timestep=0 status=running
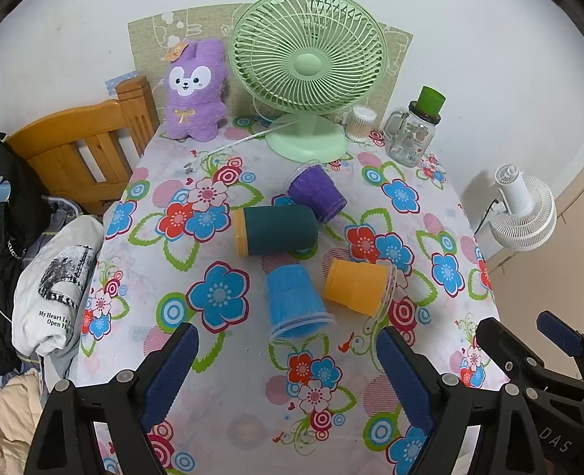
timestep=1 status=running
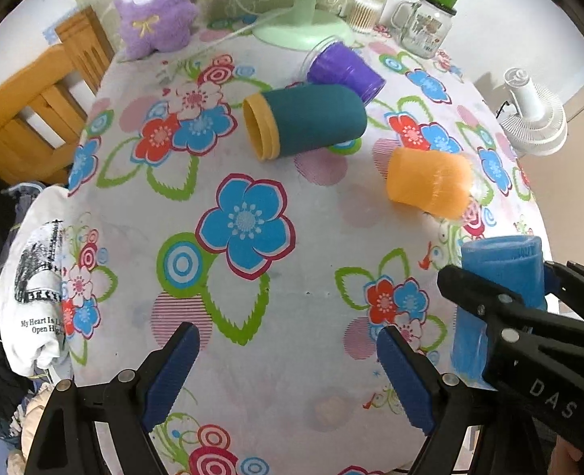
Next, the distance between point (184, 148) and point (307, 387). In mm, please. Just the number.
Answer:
259
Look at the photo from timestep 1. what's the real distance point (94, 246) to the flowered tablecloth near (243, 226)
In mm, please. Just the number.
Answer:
159
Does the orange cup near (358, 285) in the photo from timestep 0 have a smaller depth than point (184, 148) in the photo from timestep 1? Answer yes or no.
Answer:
no
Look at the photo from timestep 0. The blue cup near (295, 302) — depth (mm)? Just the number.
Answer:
255
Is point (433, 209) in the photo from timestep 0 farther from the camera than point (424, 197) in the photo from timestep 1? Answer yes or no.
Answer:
yes
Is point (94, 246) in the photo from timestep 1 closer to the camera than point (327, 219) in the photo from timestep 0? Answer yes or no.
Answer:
yes
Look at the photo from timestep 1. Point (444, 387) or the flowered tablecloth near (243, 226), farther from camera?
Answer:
flowered tablecloth near (243, 226)
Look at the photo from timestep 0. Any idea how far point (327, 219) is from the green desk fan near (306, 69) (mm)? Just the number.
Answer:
223
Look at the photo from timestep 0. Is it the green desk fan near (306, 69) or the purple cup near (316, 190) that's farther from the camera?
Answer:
purple cup
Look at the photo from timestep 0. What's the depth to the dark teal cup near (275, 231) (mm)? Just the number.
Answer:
314
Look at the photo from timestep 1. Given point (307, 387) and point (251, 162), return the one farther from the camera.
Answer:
point (251, 162)
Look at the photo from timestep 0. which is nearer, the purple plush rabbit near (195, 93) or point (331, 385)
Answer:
point (331, 385)
